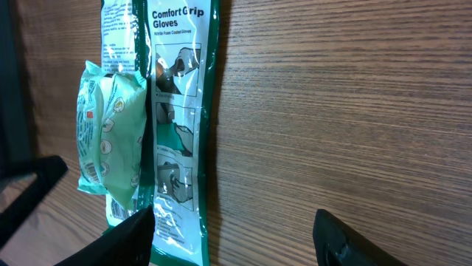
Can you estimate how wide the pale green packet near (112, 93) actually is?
5.2 cm

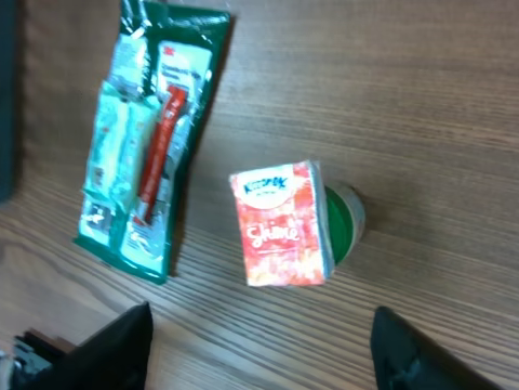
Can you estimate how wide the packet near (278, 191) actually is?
5.4 cm

